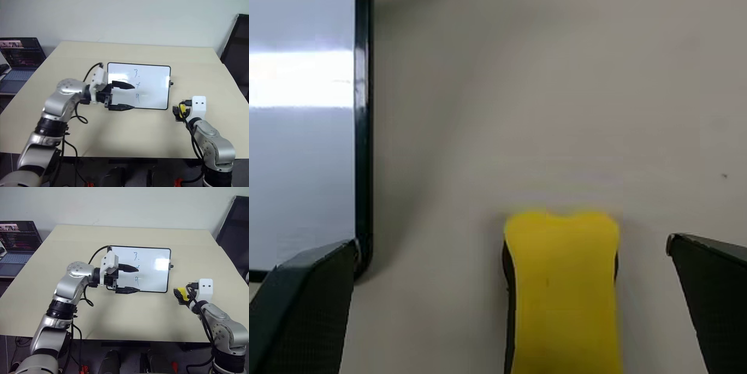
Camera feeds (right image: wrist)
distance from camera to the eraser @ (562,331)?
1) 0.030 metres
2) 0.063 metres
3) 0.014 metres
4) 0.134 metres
4
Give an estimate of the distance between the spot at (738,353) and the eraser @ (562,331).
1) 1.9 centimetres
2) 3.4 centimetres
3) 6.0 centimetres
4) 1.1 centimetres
3
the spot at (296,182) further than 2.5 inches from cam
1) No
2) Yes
2
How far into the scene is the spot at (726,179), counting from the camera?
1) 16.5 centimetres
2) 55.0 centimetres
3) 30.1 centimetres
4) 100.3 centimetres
1
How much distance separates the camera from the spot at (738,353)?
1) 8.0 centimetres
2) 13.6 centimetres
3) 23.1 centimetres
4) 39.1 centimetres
1
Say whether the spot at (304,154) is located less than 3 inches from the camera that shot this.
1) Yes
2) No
2
